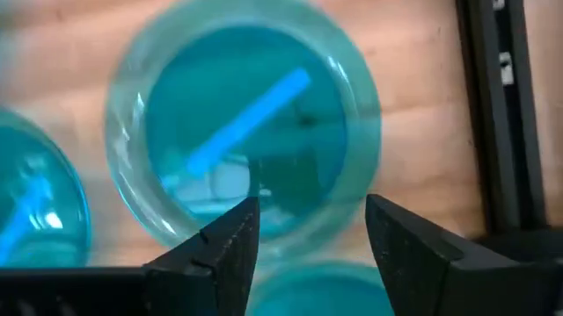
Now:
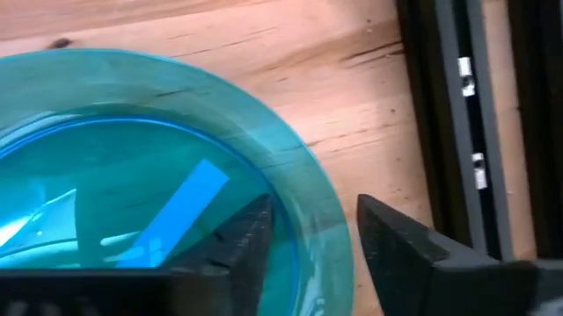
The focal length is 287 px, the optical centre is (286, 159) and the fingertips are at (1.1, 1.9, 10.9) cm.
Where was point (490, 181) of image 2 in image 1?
[516, 79]
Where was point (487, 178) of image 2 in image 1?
[514, 76]
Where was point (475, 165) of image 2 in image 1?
[502, 65]
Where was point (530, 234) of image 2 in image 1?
out of view
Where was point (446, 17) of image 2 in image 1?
out of view
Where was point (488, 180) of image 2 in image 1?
[514, 78]
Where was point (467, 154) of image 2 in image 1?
[493, 55]
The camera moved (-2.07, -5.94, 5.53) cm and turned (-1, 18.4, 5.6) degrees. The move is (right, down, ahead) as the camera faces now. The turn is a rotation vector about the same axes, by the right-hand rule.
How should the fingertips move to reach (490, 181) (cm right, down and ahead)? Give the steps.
In image 1: (516, 79)
Lens distortion: small
Corrected for the turn = (516, 79) rotated by (1, -18.4, -5.6) degrees = (386, 73)
Shift in y = 73 − 181 = -108 px
Pixels from centre = 73 − 159 = -86 px
Depth = (focal length × move down − pixels from centre × move ahead) / shift = (287 × (-5.94) − (-86) × 5.53) / (-108) = (-1704.78 − (-475.58)) / (-108) = -1229.2 / (-108) = 11.4 cm
Right of the camera = (x − centre x) × depth / focal length = (490 − 286) × 11.4 / 287 = 8.1 cm
Down from the camera = (y − centre y) × depth / focal length = (181 − 159) × 11.4 / 287 = 0.9 cm
Offset = (right, down, depth) − fingertips = (8.1, 0.9, 11.4) − (1.1, 1.9, 10.9) = (7.0, -1.0, 0.5) cm
Would the fingertips close on that exact spot? no
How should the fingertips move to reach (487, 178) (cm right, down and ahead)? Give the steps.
In image 1: (514, 76)
Lens distortion: small
Corrected for the turn = (514, 76) rotated by (1, -18.4, -5.6) degrees = (384, 70)
Shift in y = 70 − 178 = -108 px
Pixels from centre = 70 − 159 = -89 px
Depth = (focal length × move down − pixels from centre × move ahead) / shift = (287 × (-5.94) − (-89) × 5.53) / (-108) = (-1704.78 − (-492.17)) / (-108) = -1212.61 / (-108) = 11.2 cm
Right of the camera ≈ 8.0 cm
Down from the camera ≈ 0.8 cm
Offset = (right, down, depth) − fingertips = (8.0, 0.8, 11.2) − (1.1, 1.9, 10.9) = (6.9, -1.1, 0.3) cm
Would the fingertips close on that exact spot? no
